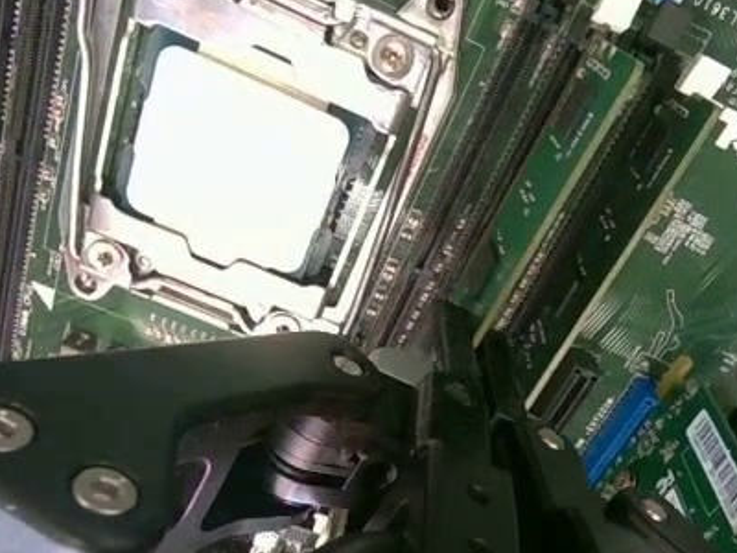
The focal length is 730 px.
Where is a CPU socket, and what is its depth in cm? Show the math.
Location: (275, 105)
Opposite edges: (103, 103), (418, 172)
Span in the image = sqrt((418 - 103)**2 + (172 - 103)**2) = 322 px
Real span ~ 7.0 cm
Depth = focal length * real span / span in the image = 730 * 7.0 / 322 = 15.9 cm
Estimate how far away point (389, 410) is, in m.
0.124
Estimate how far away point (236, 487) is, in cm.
10.8
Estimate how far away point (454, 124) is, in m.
0.158
